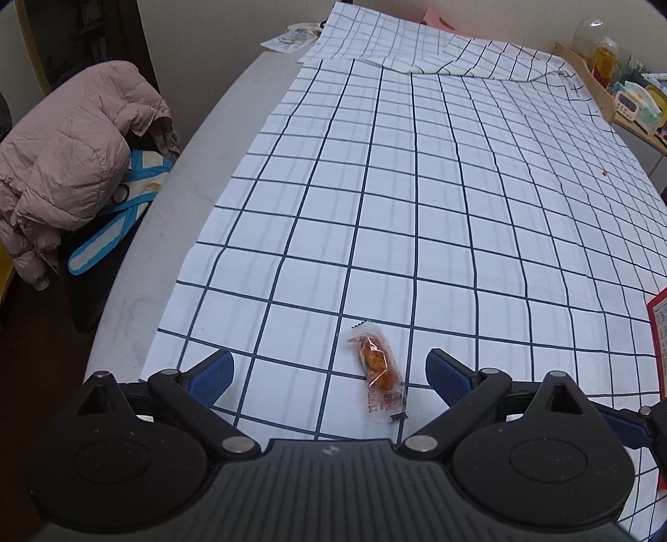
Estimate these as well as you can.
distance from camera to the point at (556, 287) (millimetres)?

214

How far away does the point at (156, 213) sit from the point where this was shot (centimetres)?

24.7

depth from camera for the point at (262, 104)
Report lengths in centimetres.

34.5

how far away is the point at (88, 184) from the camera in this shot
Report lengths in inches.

19.0

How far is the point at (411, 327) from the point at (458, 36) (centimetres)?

70.5

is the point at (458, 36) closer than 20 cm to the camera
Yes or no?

no

